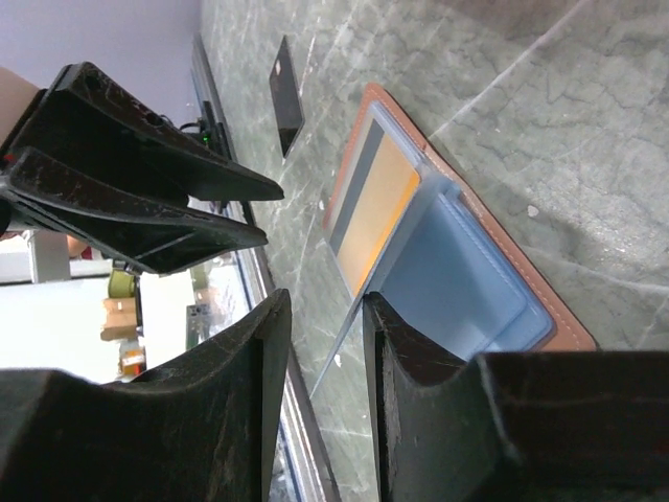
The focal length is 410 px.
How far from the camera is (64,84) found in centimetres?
20.4

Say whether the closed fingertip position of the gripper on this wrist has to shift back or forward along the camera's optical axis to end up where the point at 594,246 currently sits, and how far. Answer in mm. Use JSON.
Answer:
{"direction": "back", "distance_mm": 32}

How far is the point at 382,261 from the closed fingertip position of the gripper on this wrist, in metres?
0.058

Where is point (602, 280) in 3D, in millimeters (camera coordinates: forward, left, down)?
(116, -74, 9)

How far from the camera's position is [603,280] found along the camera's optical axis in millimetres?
116

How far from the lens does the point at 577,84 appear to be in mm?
119

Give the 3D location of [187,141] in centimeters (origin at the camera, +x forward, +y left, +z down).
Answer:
(22.9, 8.7, -6.0)

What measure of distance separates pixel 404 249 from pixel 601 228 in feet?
0.292

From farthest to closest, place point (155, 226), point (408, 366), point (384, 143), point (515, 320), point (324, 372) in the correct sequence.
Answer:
point (324, 372), point (155, 226), point (384, 143), point (515, 320), point (408, 366)

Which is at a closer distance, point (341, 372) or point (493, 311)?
point (493, 311)

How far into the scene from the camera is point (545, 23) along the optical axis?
0.417 ft

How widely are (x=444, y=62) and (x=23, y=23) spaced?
78.9cm

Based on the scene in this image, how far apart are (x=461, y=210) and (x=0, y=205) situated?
266 millimetres

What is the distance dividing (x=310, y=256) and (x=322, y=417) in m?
0.123

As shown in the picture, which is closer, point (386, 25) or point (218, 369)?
point (218, 369)

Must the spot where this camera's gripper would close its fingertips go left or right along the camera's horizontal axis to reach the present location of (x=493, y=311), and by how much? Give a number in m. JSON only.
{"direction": "right", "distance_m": 0.058}

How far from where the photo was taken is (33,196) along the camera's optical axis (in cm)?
18.8

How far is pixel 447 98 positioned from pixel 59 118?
0.628ft

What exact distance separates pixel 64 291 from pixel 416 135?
3.576m

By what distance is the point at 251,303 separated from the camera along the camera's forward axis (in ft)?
1.601

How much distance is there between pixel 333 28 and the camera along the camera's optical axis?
254 millimetres

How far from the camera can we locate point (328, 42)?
10.36 inches

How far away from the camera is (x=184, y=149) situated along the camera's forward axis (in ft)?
0.741

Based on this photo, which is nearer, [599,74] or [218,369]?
[218,369]

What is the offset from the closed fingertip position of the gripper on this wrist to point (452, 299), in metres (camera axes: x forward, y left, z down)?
(0.017, -0.048, 0.004)

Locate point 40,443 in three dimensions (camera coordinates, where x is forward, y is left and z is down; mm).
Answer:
(30, 23, 15)

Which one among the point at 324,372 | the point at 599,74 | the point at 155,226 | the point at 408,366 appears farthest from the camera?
the point at 324,372
